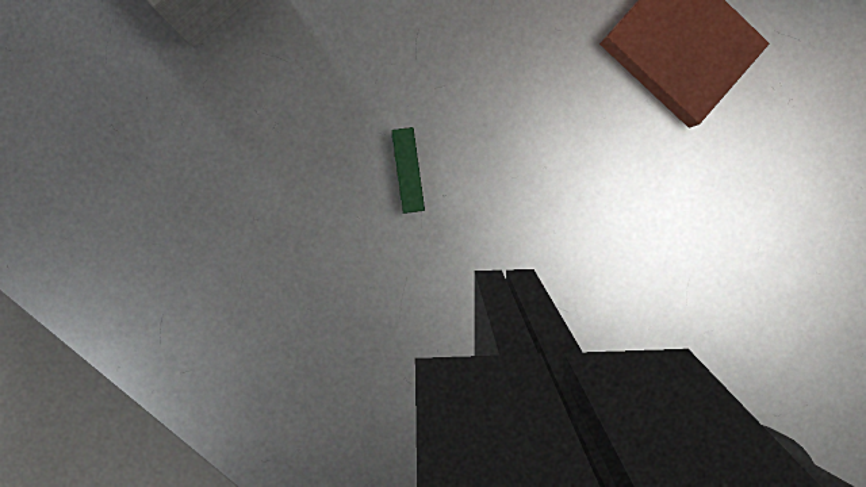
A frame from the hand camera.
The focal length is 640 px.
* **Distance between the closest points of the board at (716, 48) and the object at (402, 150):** 5.5 in
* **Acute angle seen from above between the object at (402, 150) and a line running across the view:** 82 degrees
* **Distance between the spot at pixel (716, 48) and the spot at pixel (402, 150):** 8.6 in
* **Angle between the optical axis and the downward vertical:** 5 degrees
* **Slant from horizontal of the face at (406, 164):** 0 degrees
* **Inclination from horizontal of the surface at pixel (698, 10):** 0 degrees
